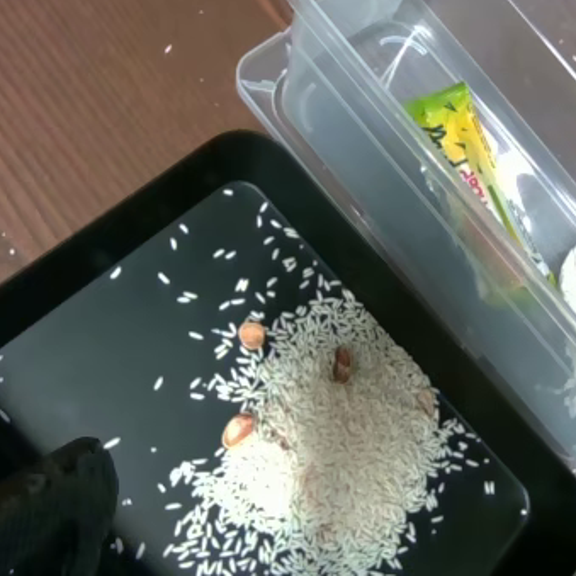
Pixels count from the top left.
The lateral move that lines the hand up with the black tray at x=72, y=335 is 5.5 inches to the left.
The camera sees the black tray at a depth of 10.3 inches.
